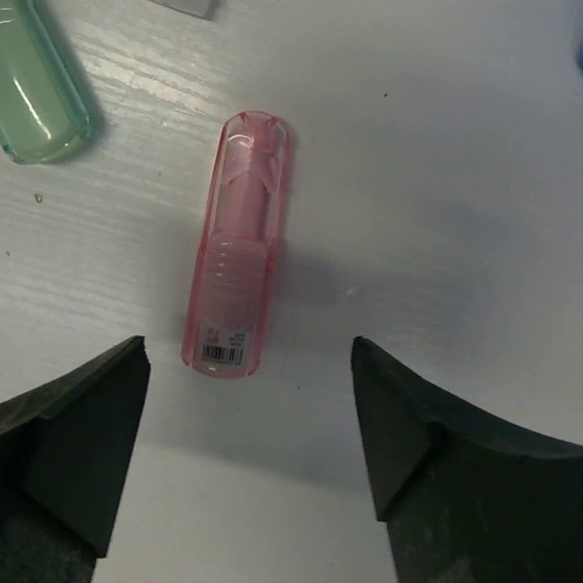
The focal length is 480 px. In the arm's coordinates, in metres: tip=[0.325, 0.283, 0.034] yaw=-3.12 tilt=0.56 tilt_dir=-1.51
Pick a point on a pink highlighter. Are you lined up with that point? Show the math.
Pink highlighter: at (242, 261)
Going straight down, the gripper lands at: (249, 340)
Gap right in the image ≈ -0.002 m
Gap up in the image ≈ 0.027 m
Image right, in the arm's axes = (cos(yaw), sin(yaw)) = (cos(-3.12), sin(-3.12)) = (-1.000, -0.022)
Image up, in the arm's axes = (-sin(yaw), cos(yaw)) = (0.022, -1.000)
Move = gap right · image right + gap up · image up = -0.002 · (-1.000, -0.022) + 0.027 · (0.022, -1.000) = (0.003, -0.027) m
New position = tip + move = (0.325, 0.283) + (0.003, -0.027) = (0.328, 0.256) m
Distance to move = √(0.003² + (-0.027)²) = 0.027 m
Lined up (within 0.02 m)? 0.027 ≥ 0.02, so no
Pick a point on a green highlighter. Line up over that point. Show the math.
Green highlighter: at (20, 85)
Going straight down, the gripper lands at: (249, 340)
Gap right in the image ≈ -0.063 m
Gap up in the image ≈ 0.077 m
Image right, in the arm's axes = (cos(yaw), sin(yaw)) = (cos(-3.12), sin(-3.12)) = (-1.000, -0.022)
Image up, in the arm's axes = (-sin(yaw), cos(yaw)) = (0.022, -1.000)
Move = gap right · image right + gap up · image up = -0.063 · (-1.000, -0.022) + 0.077 · (0.022, -1.000) = (0.065, -0.076) m
New position = tip + move = (0.325, 0.283) + (0.065, -0.076) = (0.390, 0.207) m
Distance to move = √(0.065² + (-0.076)²) = 0.100 m
Lined up already (within 0.02 m)? 0.100 ≥ 0.02, so no
